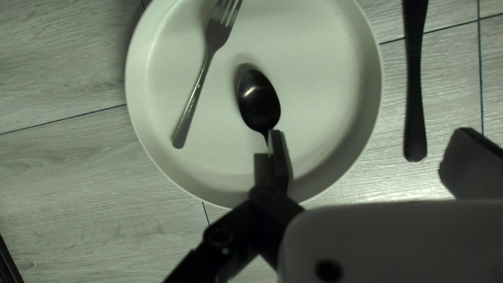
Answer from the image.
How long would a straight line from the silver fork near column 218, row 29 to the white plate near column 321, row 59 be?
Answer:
Around 10.4 centimetres.
